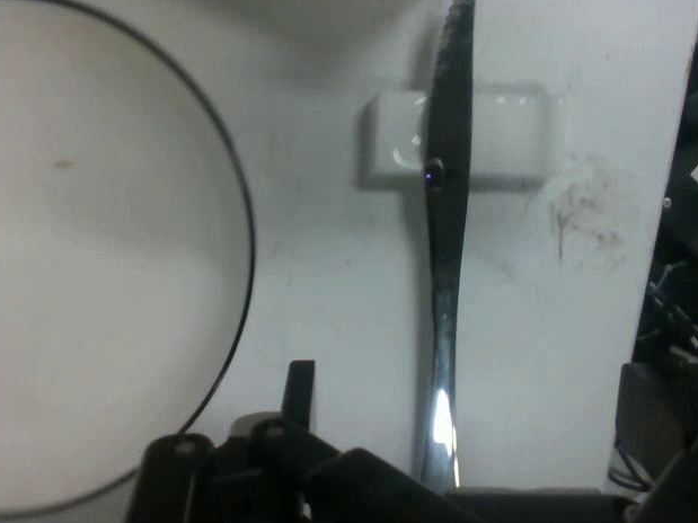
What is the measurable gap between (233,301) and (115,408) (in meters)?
0.062

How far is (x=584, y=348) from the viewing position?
0.918ft

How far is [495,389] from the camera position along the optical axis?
0.280 metres

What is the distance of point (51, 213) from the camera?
0.270 meters

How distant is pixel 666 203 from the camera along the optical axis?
58.9 centimetres

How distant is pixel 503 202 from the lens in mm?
278

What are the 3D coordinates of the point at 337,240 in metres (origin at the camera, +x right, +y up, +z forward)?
(-0.005, 0.009, 0.277)

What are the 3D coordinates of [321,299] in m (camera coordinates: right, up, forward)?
(-0.011, -0.015, 0.277)

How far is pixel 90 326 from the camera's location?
271 millimetres

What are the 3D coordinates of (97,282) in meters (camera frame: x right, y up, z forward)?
(-0.099, -0.008, 0.271)

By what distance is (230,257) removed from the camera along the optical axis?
271mm

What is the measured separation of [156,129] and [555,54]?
0.532ft

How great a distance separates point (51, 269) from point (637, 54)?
0.249 metres

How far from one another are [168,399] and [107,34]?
14.4 centimetres

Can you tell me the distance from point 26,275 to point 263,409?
0.107m

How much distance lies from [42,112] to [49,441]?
12.8 cm

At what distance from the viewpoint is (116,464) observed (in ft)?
0.866

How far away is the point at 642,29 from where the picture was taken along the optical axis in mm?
276
